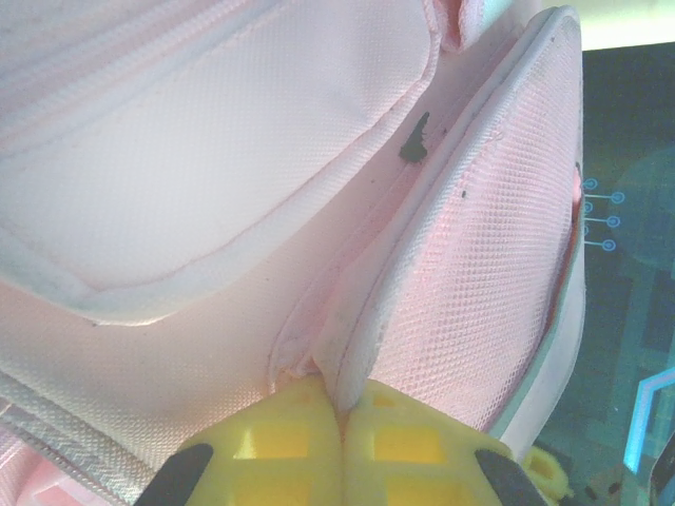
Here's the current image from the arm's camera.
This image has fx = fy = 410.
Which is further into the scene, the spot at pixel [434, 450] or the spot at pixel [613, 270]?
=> spot at pixel [613, 270]
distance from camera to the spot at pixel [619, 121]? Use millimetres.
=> 621
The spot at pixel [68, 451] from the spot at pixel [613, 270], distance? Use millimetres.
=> 730
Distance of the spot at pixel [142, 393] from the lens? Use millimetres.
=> 84
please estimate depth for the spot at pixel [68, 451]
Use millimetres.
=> 77
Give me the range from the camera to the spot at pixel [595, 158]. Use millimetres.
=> 642
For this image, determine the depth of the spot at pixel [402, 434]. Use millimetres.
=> 71
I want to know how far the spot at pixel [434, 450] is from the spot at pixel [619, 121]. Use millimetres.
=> 731
